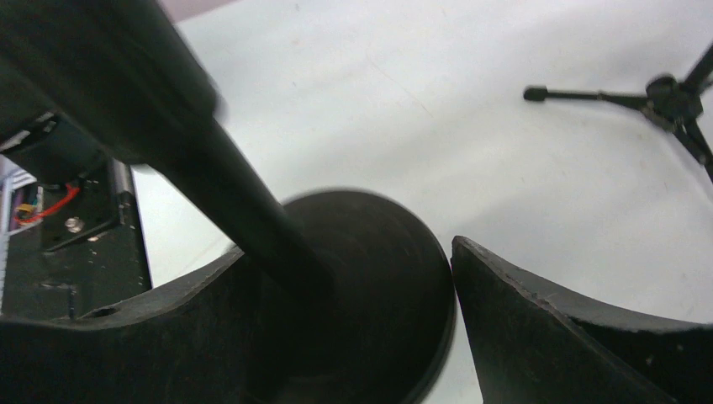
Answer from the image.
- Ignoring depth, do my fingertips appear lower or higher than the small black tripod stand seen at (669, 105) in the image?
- In the image, the fingertips appear lower than the small black tripod stand seen at (669, 105).
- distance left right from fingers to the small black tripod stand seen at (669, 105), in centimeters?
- Looks like 26.9 centimeters to the right.
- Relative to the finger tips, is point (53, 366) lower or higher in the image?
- In the image, point (53, 366) appears lower than the finger tips.
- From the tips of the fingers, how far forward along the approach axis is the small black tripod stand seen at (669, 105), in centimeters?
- 18.2 centimeters forward.
